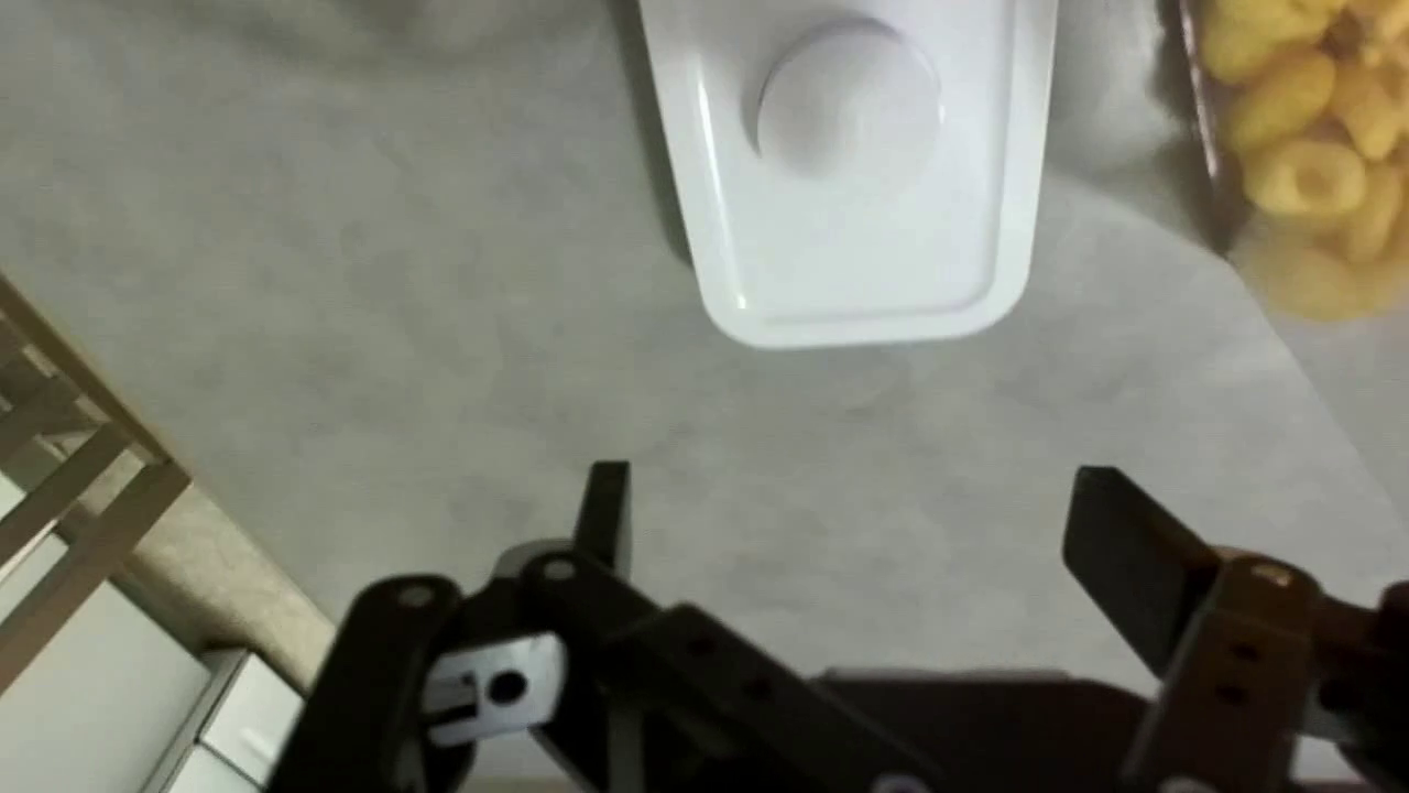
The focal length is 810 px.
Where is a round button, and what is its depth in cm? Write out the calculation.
Location: (849, 102)
Endpoints: (765, 83), (941, 121)
Size in the image = √((941 − 765)² + (121 − 83)²) = 180 px
Real size ≈ 5.9 cm
Depth = focal length × real size / size in the image = 810 × 5.9 / 180 = 26.6 cm
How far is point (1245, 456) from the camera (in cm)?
34.3
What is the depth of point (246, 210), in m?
0.327
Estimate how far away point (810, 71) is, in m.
0.264
